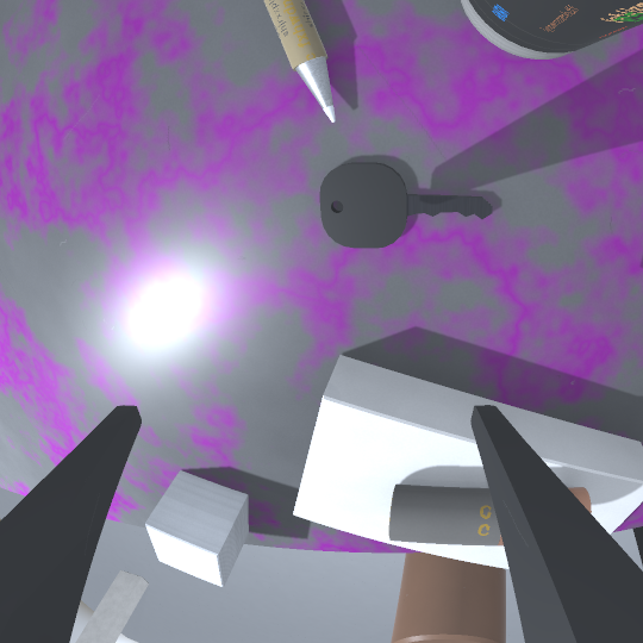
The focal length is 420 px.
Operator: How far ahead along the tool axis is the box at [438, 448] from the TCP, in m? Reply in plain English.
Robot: Only counting the approach direction, the box at [438, 448] is forward of the fingertip plane by 0.021 m.
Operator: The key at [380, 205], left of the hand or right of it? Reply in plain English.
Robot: Compared with the jaws, the key at [380, 205] is off to the right.
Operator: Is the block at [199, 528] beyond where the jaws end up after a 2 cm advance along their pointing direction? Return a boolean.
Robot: True
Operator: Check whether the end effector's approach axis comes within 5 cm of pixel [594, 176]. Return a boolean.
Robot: False
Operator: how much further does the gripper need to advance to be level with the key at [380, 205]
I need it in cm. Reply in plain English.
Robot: The remaining forward travel before the fingers are even with the key at [380, 205] is 5.1 cm.
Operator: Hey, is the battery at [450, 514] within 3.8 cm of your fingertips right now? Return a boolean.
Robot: False
